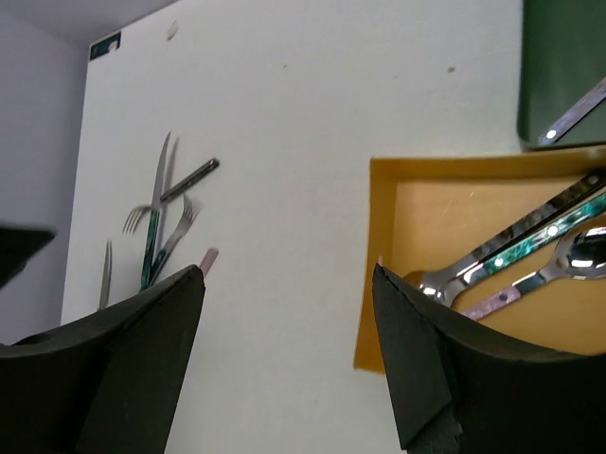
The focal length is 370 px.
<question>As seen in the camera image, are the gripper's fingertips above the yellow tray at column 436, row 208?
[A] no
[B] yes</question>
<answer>A</answer>
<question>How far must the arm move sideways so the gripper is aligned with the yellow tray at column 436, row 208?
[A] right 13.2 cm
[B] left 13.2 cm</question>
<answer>A</answer>
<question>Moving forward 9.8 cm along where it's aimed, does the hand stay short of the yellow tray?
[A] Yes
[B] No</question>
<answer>A</answer>
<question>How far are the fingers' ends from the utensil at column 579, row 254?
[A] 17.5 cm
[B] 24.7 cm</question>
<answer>B</answer>
